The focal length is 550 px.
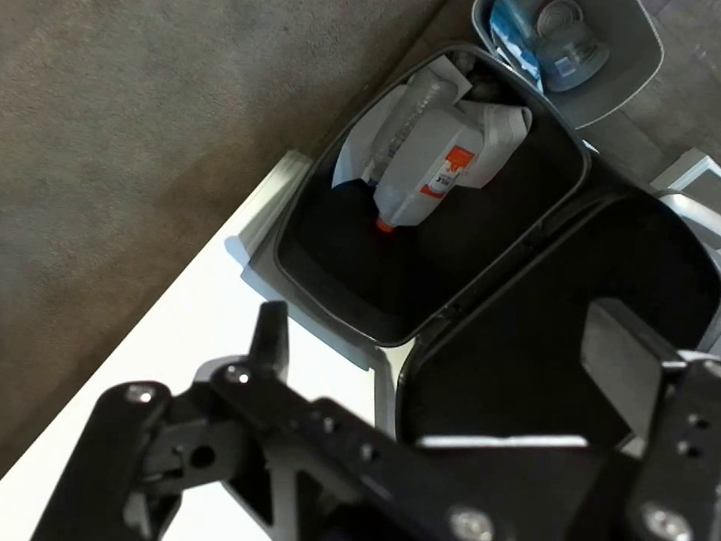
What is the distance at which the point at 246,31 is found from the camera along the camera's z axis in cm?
115.9

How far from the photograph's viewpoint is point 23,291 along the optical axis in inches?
60.21

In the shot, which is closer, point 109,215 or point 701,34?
point 701,34

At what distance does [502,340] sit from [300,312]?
11.95 inches

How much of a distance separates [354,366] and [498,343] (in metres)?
0.238

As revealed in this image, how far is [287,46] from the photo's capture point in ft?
3.825

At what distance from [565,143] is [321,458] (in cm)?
70.7

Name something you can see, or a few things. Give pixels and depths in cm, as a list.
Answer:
- white carton [429,169]: 96.9 cm

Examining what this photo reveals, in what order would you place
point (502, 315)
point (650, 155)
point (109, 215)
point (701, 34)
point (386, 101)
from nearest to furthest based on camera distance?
point (502, 315) < point (386, 101) < point (701, 34) < point (650, 155) < point (109, 215)

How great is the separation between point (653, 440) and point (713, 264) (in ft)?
1.511

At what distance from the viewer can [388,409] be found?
787mm

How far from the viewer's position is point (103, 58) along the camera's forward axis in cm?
121.0

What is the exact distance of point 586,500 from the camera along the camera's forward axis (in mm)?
85

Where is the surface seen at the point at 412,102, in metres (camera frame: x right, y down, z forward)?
(0.097, -0.315, 1.040)

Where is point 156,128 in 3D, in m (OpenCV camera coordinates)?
(-0.478, -0.334, 1.273)

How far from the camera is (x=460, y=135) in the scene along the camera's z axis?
948mm

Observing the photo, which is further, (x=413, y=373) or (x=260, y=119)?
(x=260, y=119)

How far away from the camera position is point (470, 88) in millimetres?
1078
